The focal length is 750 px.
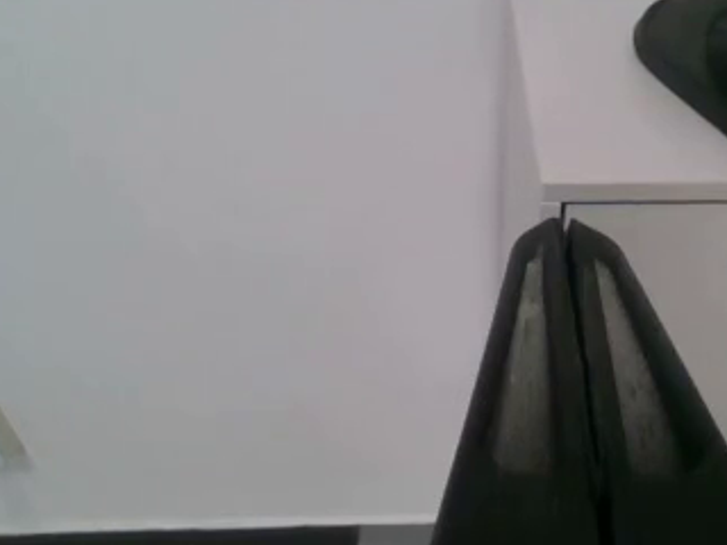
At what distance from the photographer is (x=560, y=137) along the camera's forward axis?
14.34 inches

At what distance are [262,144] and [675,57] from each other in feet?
1.289

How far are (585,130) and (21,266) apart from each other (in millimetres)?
614

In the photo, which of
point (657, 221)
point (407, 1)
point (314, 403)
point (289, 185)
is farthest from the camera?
point (314, 403)

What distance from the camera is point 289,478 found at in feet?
3.210

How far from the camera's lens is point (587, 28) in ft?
1.593

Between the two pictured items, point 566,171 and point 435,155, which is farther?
point 435,155

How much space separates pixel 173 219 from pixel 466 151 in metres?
0.286

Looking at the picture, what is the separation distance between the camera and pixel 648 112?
38.1cm

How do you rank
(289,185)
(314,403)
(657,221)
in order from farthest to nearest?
(314,403)
(289,185)
(657,221)

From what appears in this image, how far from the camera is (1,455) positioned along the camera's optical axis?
3.067ft

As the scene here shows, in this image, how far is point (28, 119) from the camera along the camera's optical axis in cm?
69.0

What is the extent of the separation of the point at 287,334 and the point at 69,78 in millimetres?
322

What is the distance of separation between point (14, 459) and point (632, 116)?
0.877m

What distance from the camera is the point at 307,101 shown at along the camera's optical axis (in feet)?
2.151

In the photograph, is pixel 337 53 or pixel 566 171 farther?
pixel 337 53

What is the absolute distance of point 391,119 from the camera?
25.87 inches

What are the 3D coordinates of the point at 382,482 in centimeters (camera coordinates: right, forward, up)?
(2.6, 97.4, -27.5)

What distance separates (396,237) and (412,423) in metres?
0.277

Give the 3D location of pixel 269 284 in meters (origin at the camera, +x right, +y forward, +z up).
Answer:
(-0.093, 0.781, -0.013)

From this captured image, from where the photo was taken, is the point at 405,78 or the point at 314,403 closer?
the point at 405,78

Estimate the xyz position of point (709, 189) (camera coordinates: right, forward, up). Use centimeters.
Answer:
(16.3, 32.6, 4.0)

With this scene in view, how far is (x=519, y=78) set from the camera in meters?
0.455
